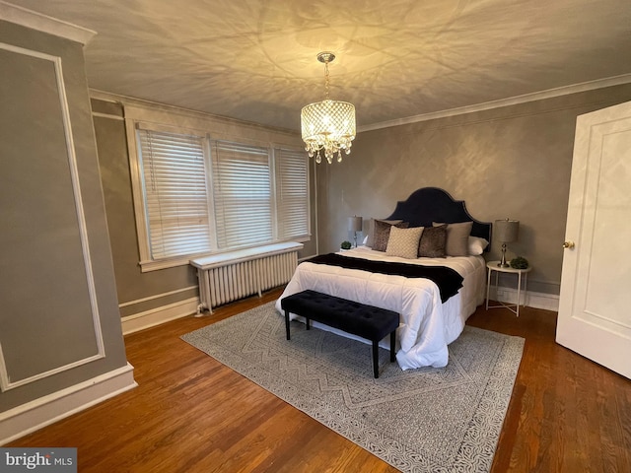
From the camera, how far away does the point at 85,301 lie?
1990mm

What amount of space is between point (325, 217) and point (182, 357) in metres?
3.34

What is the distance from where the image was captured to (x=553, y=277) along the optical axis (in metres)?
3.38

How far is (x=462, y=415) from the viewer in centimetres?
186

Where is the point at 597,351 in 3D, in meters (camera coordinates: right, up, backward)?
(2.30, -0.94, -2.37)

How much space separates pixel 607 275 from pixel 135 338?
433 cm

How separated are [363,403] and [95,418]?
1803 mm

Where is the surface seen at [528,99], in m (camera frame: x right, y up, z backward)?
(2.39, 1.54, -3.26)

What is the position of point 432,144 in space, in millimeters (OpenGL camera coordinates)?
(1612, 1272, -4012)

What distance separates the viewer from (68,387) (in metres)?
1.97

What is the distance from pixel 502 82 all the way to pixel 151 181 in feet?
12.3

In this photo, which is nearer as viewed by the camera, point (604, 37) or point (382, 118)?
point (604, 37)

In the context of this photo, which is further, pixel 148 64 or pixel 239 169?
pixel 239 169

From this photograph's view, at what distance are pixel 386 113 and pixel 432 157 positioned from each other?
87 cm

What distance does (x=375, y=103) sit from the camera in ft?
11.2

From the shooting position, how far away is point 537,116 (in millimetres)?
3266

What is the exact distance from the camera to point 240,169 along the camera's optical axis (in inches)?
159

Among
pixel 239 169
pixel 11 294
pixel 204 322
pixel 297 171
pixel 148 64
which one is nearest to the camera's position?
pixel 11 294

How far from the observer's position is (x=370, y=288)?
105 inches

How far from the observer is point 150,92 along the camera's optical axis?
9.39 feet

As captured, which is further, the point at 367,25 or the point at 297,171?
the point at 297,171

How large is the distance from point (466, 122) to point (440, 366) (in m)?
2.99

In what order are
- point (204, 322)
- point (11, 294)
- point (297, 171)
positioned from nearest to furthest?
1. point (11, 294)
2. point (204, 322)
3. point (297, 171)
